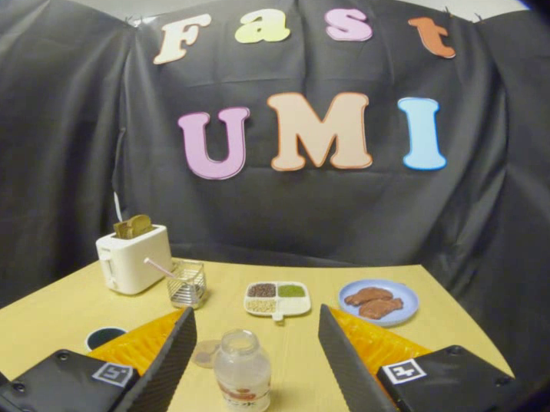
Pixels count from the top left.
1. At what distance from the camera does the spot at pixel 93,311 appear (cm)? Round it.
about 44 centimetres
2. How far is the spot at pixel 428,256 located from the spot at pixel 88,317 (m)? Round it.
about 1.08 metres
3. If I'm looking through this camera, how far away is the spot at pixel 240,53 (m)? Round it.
about 0.88 metres
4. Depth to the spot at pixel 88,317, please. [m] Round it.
about 0.42 metres
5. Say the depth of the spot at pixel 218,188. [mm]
about 981 millimetres
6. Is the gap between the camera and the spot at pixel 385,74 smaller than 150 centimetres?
yep
